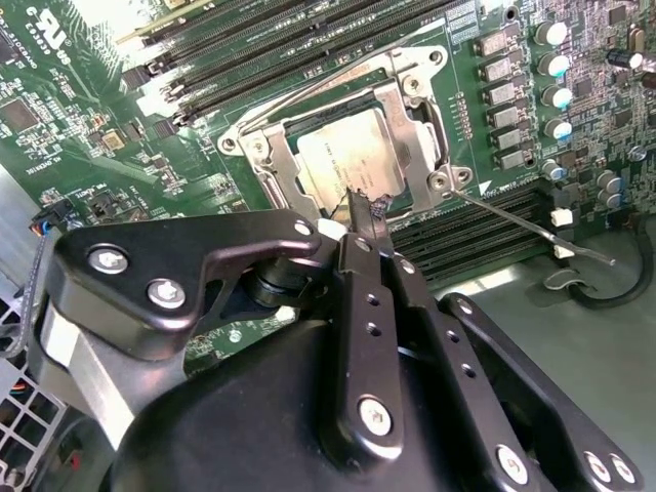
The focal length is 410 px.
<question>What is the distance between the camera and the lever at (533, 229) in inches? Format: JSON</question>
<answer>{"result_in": 8}</answer>
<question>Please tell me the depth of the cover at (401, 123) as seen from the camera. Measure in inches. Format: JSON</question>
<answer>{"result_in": 6}</answer>
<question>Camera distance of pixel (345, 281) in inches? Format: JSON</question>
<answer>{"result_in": 4}</answer>
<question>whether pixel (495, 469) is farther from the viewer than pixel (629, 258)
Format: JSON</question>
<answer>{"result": false}</answer>
